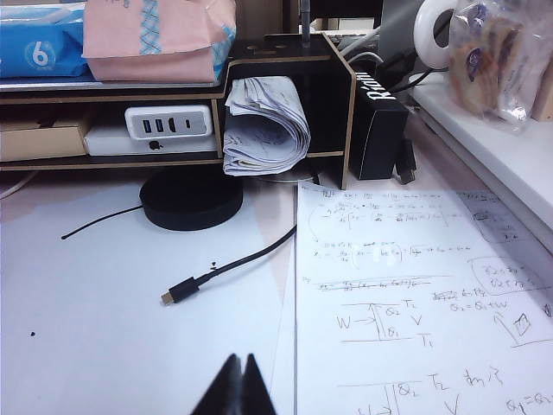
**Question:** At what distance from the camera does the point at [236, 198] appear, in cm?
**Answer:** Looks like 37.5 centimetres.

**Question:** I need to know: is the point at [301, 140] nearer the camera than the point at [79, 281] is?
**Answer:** No

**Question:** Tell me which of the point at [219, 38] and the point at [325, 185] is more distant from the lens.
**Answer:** The point at [325, 185] is further away.

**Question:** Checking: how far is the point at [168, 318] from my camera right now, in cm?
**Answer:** The camera is 27.7 centimetres from the point at [168, 318].

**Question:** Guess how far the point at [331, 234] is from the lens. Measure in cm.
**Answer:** It's about 35.5 centimetres away.

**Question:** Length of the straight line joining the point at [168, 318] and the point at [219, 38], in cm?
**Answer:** Looks like 23.9 centimetres.

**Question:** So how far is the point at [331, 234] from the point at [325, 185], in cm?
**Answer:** Best guess: 8.8 centimetres.

